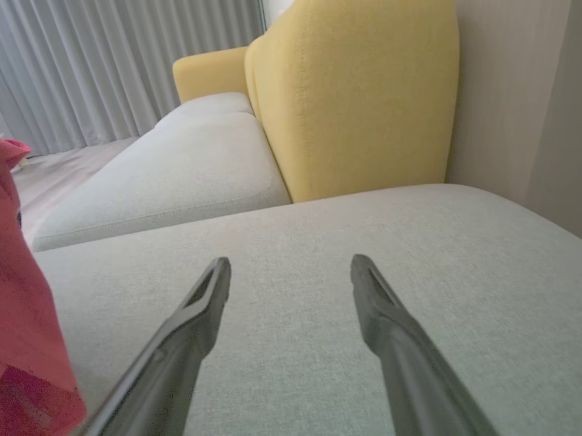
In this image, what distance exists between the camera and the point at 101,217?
0.611 meters

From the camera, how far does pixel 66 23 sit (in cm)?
303.8

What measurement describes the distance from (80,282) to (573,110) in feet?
2.233

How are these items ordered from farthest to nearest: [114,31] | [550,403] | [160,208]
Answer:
[114,31] → [160,208] → [550,403]

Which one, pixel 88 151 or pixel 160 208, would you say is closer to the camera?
pixel 160 208

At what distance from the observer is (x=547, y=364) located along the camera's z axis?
190 mm

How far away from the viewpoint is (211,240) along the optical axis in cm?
38.2

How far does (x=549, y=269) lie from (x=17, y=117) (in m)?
4.630

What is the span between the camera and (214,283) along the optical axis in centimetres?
9.0

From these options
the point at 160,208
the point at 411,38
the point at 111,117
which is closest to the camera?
the point at 411,38

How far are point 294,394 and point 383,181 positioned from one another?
47.3cm

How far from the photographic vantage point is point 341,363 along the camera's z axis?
0.679ft

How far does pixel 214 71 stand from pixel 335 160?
8.089 feet

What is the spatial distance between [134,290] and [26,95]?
4.237 meters

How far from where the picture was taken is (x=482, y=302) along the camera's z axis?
24.4 cm

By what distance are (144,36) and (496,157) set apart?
3.743 m

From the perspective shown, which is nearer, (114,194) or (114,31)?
(114,194)

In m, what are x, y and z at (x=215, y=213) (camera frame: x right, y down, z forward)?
(-0.156, -0.009, 0.617)

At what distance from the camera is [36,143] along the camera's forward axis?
341.0 cm

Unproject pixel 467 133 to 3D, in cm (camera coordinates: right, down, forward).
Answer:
(32.1, -15.3, 55.5)

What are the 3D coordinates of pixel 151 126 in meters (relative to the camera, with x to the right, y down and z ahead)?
(-1.646, -1.070, 3.565)

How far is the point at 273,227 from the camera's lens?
0.395m
